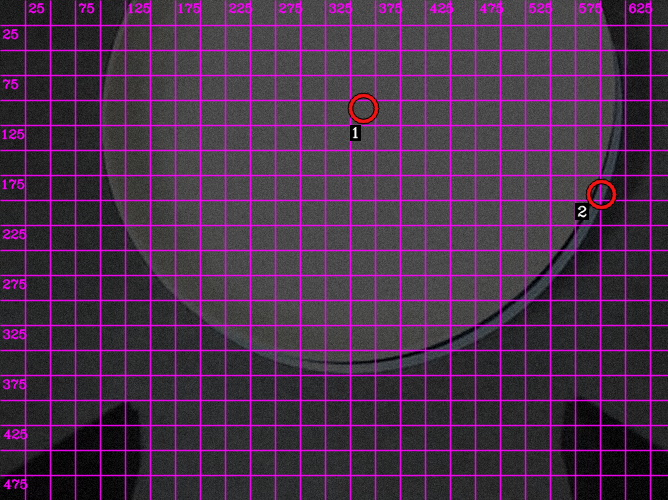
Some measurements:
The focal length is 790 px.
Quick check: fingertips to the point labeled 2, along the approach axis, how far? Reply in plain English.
The fingertips would draw level with the point labeled 2 after a forward move of 0.171 m.
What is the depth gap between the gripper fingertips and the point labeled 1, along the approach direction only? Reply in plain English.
For the fingertips to be even with the point labeled 1, the arm must advance 0.234 m.
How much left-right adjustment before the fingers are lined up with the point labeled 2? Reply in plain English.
The side offset from the fingertips to the point labeled 2 works out to 0.091 m right.
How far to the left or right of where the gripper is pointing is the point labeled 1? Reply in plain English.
The sideways correction needed to align the end effector with the point labeled 1 is 0.005 m right.
